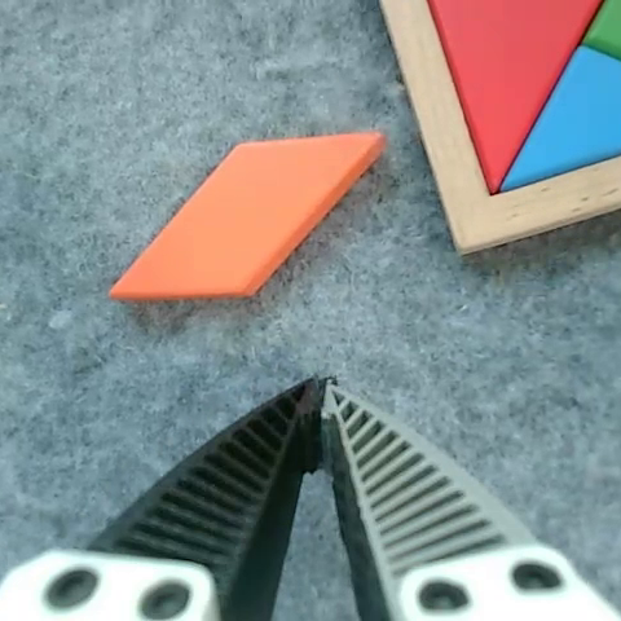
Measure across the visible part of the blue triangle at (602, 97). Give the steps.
True size ~ 2.3 cm
Opposite edges: (587, 48), (620, 154)
Size in pixels = sqrt((620 - 587)**2 + (154 - 48)**2) = 111 px
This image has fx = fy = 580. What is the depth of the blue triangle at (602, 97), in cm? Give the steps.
Depth = focal length * true size / size in pixels = 580 * 2.3 / 111 = 12.0 cm
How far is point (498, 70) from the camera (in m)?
0.124
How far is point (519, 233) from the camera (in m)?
0.121
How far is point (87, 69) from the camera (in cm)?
15.3
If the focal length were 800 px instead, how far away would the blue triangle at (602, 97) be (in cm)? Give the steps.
Depth = focal length * true size / size in pixels = 800 * 2.3 / 111 = 16.6 cm
